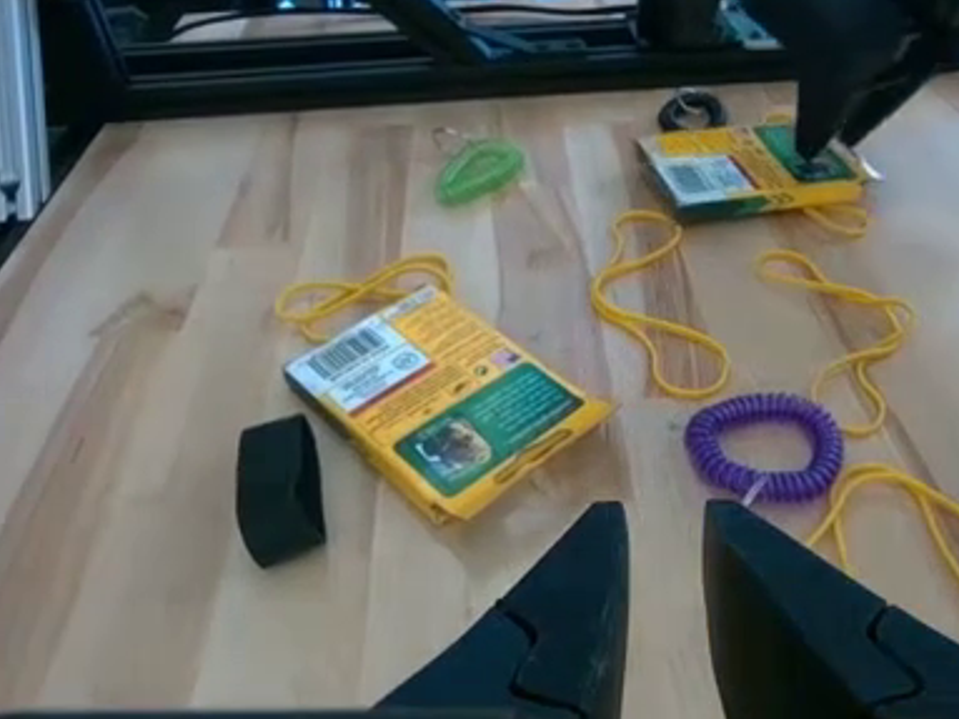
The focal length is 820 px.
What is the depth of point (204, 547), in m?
0.26
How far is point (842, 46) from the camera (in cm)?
30.8
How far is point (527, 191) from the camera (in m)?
0.43
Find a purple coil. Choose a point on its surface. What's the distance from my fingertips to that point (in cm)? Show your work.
Where the fingertips would meet: at (678, 547), depth ≈ 10.9 cm
Purple coil: at (792, 487), depth ≈ 27.2 cm
Ahead = object depth - fingertip depth = 27.2 - 10.9 = 16.3 cm
Right of the fingertips ≈ 5.4 cm
Down from the fingertips ≈ 0.8 cm
Distance = √(ahead² + right² + down²) = √(16.3² + 5.4² + 0.8²) = 17.2 cm
